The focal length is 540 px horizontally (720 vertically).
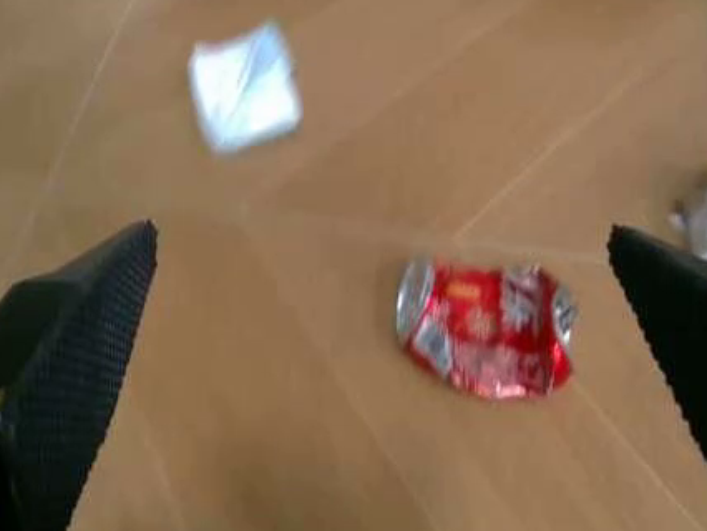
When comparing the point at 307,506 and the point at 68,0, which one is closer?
the point at 307,506

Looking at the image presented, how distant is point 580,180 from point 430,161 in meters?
0.145

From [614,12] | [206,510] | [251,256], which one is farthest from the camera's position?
[614,12]

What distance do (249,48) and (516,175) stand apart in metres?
0.290

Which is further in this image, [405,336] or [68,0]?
[68,0]

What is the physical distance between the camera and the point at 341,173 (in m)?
0.534

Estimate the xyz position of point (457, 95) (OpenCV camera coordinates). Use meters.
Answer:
(0.111, -0.138, 0.582)

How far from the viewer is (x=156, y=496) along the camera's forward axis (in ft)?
1.320

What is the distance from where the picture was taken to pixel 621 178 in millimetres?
536

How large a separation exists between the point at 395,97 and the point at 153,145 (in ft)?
0.851

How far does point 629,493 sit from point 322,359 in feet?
0.791

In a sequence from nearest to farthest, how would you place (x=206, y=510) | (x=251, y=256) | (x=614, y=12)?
(x=206, y=510)
(x=251, y=256)
(x=614, y=12)

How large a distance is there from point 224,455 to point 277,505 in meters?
0.051

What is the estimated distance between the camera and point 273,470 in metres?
0.413

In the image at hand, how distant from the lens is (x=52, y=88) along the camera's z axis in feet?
1.921

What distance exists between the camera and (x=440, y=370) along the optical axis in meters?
0.432

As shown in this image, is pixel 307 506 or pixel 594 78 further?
pixel 594 78

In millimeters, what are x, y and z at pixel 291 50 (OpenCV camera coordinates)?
(-72, -186, 612)

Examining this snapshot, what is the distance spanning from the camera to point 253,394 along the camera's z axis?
436 mm

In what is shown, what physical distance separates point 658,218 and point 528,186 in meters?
0.118

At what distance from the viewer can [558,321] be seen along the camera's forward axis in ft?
1.442

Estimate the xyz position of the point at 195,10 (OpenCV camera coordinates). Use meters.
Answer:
(-0.195, -0.235, 0.644)

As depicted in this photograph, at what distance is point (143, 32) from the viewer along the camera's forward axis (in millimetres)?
628
